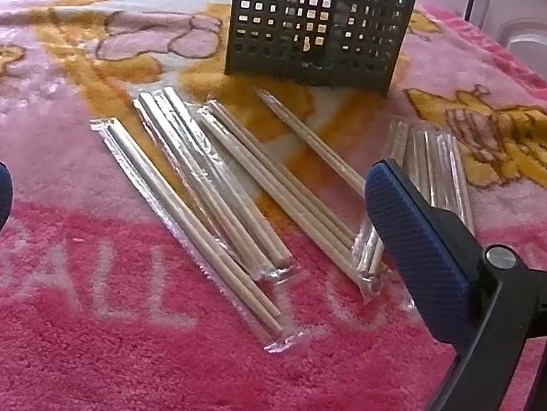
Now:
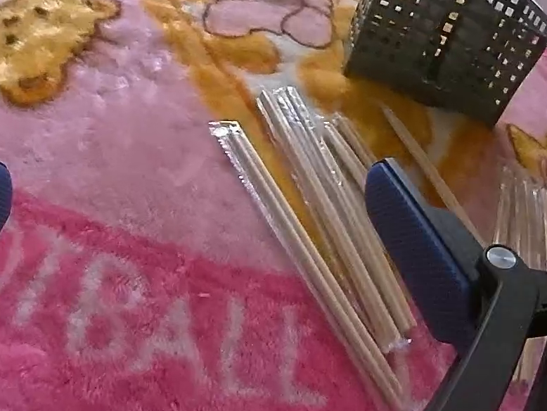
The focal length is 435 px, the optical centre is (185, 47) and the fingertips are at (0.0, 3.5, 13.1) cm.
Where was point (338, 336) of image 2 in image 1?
[206, 268]
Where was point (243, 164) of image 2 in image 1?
[118, 147]
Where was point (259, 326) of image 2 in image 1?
[127, 262]
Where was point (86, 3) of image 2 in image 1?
out of view
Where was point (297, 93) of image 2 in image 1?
[174, 92]
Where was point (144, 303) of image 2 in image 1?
[27, 248]
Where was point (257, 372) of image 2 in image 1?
[125, 298]
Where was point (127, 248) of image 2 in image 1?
[16, 211]
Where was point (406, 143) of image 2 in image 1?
[282, 116]
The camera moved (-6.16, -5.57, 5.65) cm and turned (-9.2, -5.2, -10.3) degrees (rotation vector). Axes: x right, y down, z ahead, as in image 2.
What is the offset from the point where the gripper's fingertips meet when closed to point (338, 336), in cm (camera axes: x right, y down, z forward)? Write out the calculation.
Match in image 1: (206, 268)
Lens distortion: too large to triangulate
Estimated depth ≈ 16.6 cm
Right of the camera ≈ 7.4 cm
Down from the camera ≈ 13.9 cm
Offset = (right, down, depth) − fingertips = (7.4, 13.9, 16.6) − (0.0, 3.5, 13.1) = (7.4, 10.4, 3.5) cm
Would the fingertips close on that exact spot? no
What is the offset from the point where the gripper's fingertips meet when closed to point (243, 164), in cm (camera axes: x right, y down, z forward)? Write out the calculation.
Match in image 1: (118, 147)
Lens distortion: small
Without the rotation = (118, 147) rotated by (9.2, 5.2, 10.3) degrees = (149, 66)
Disparity in y = 66 − 164 = -98 px
Pixels from centre = 66 − 47 = 19 px
Depth = (focal length × move down − pixels from centre × move ahead) ÷ disparity = (435 × (-5.57) − 19 × 5.65) ÷ (-98) = (-2422.95 − 107.35) ÷ (-98) = -2530.3 ÷ (-98) = 25.8 cm
Right of the camera ≈ 3.6 cm
Down from the camera ≈ 7.2 cm
Offset = (right, down, depth) − fingertips = (3.6, 7.2, 25.8) − (0.0, 3.5, 13.1) = (3.6, 3.7, 12.7) cm
Would the fingertips close on that exact spot? no
